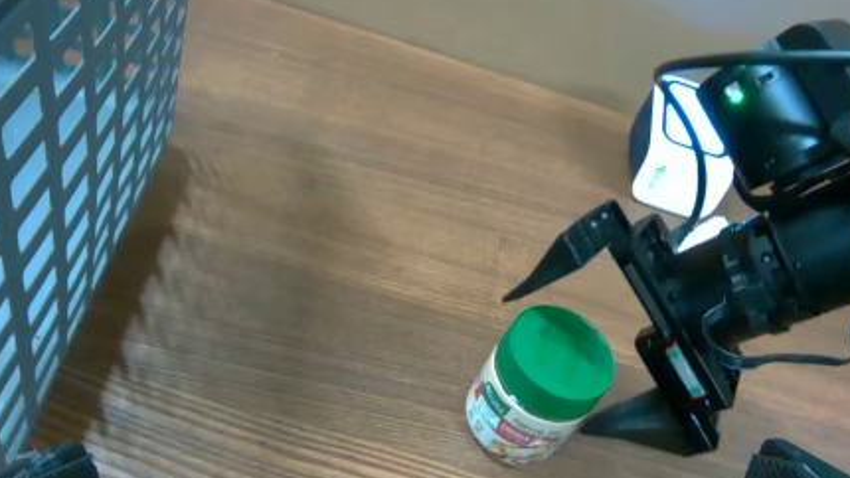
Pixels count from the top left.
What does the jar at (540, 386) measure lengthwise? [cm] 10.1 centimeters.
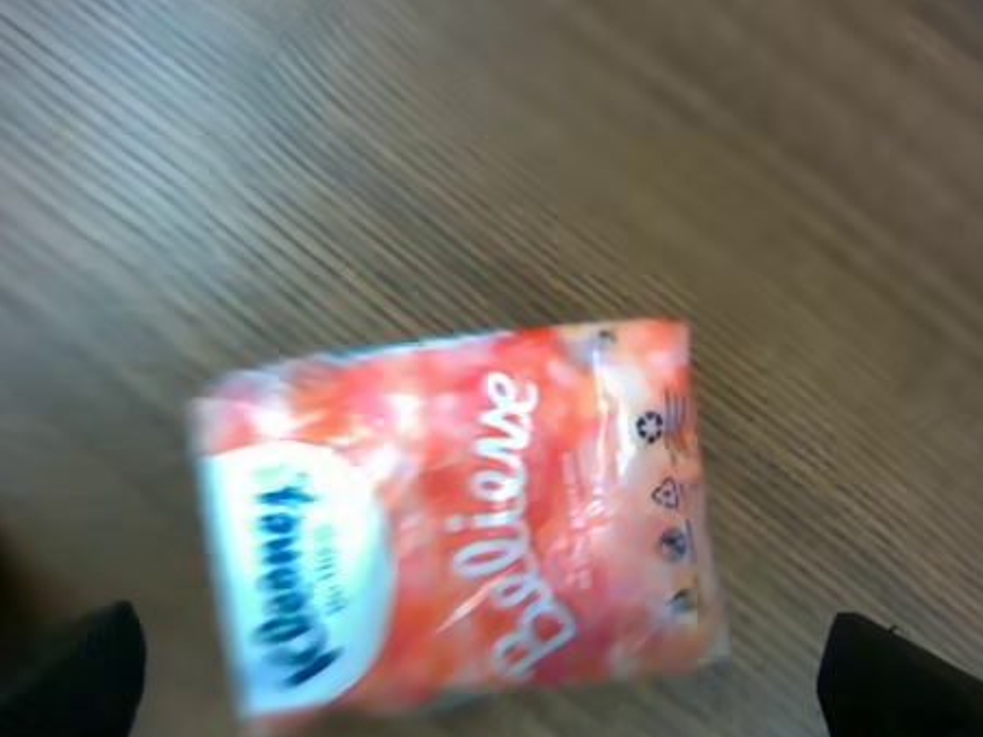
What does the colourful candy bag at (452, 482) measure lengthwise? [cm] 7.1 centimeters.
